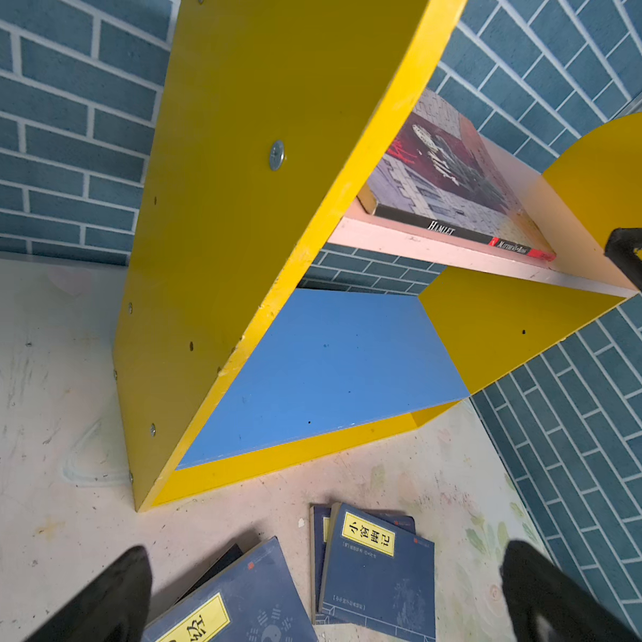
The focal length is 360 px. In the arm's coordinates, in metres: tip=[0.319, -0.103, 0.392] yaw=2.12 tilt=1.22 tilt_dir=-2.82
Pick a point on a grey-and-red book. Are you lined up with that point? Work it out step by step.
Grey-and-red book: at (442, 172)
Going straight down, the gripper lands: below the image
Error right in the image ≈ 0.056 m
Error up in the image ≈ 0.182 m
Image right, in the arm's axes = (cos(yaw), sin(yaw)) = (cos(2.12), sin(2.12)) = (-0.522, 0.853)
Image up, in the arm's axes = (-sin(yaw), cos(yaw)) = (-0.853, -0.522)
Move = error right × image right + error up × image up = 0.056 × (-0.522, 0.853) + 0.182 × (-0.853, -0.522) = (-0.184, -0.047) m
Goal = tip + move = (0.319, -0.103) + (-0.184, -0.047) = (0.135, -0.150) m
Distance to move = √((-0.184)² + (-0.047)²) = 0.190 m
Lined up (within 0.02 m)? 0.190 ≥ 0.02, so no
